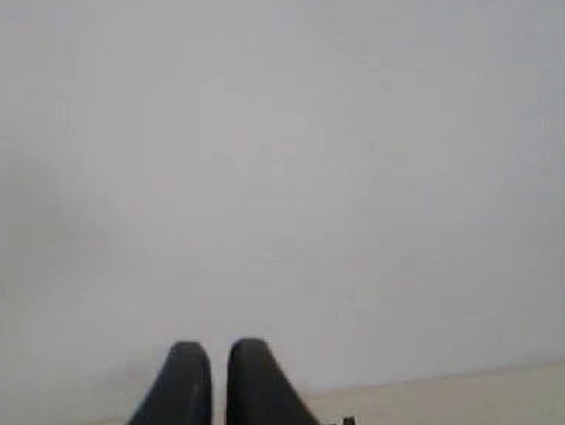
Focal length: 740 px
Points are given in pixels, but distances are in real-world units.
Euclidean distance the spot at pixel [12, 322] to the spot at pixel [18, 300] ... 0.027 metres.
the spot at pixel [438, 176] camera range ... 0.669 metres.
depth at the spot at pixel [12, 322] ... 0.736 metres.
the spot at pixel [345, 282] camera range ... 0.708 metres.
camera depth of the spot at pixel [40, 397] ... 0.766 metres.
